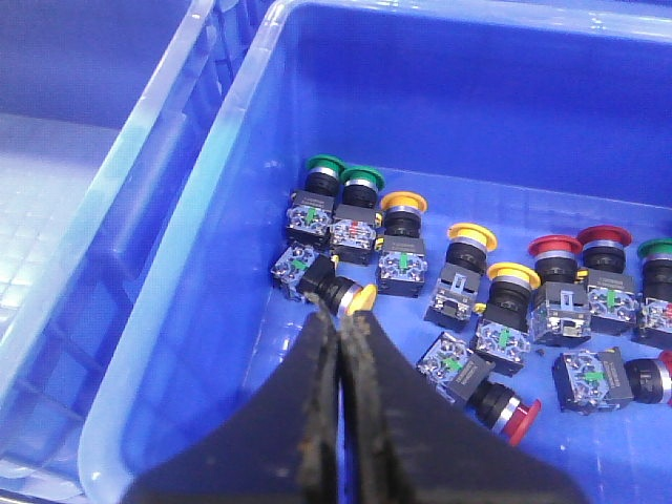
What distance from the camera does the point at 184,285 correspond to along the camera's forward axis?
24.1 cm

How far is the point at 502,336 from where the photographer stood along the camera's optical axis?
353mm

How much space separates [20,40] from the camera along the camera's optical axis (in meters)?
0.420

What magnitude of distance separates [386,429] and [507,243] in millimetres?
383

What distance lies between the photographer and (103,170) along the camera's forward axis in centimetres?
26.9

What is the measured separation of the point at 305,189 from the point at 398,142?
90mm

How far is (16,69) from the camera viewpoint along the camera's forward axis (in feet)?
1.472

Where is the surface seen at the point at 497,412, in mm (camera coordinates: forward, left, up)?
(328, -101, -116)

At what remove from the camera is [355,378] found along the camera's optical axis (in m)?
0.092

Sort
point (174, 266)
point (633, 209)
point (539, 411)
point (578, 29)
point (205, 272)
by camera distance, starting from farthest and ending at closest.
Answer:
point (633, 209) > point (539, 411) > point (578, 29) > point (205, 272) > point (174, 266)

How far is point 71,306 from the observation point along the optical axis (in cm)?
24.4

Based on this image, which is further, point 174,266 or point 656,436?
point 656,436

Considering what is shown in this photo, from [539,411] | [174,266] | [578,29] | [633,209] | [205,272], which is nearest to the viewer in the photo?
[174,266]

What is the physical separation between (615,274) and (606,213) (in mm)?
82

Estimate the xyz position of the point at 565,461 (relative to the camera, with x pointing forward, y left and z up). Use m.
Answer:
(0.337, -0.148, -0.151)

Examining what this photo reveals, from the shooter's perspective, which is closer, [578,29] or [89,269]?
[89,269]

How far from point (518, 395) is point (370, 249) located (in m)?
0.143

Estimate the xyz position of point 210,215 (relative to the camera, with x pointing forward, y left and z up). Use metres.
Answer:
(0.260, 0.064, 0.006)

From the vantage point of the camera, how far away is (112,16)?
1.266 ft

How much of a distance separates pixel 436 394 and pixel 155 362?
0.563 ft

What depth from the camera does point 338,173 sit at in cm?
43.5

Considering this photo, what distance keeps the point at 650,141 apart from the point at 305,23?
0.270m

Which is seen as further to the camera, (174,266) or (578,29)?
(578,29)
